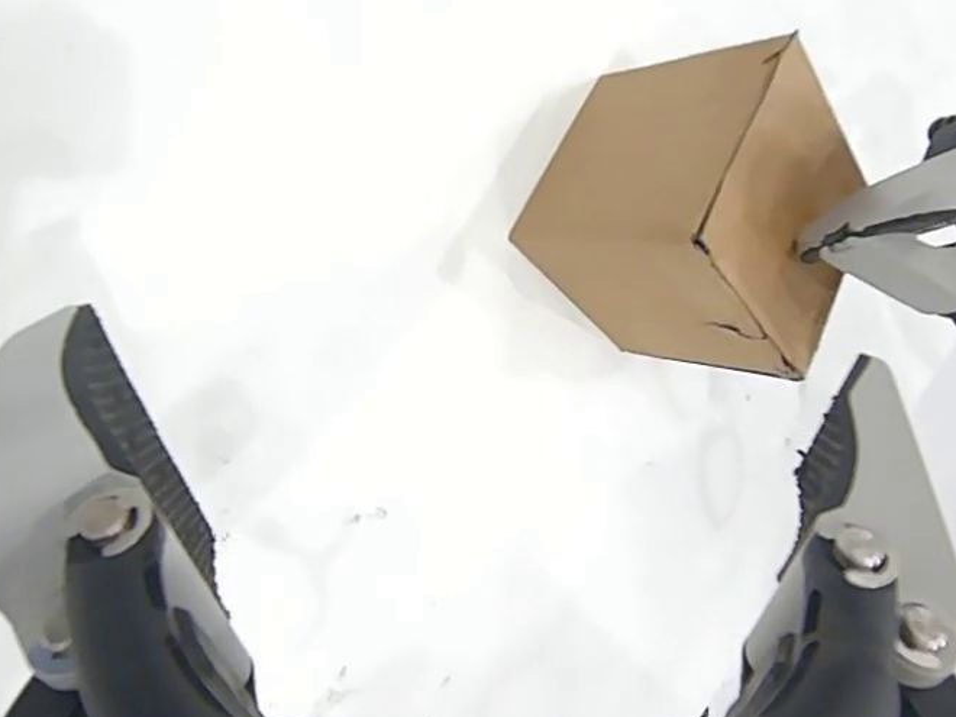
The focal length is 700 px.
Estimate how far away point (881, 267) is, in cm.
20.3
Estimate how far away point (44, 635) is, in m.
0.07
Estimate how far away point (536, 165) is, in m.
0.26
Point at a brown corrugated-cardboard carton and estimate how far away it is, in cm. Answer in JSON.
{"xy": [667, 216], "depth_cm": 20.2}
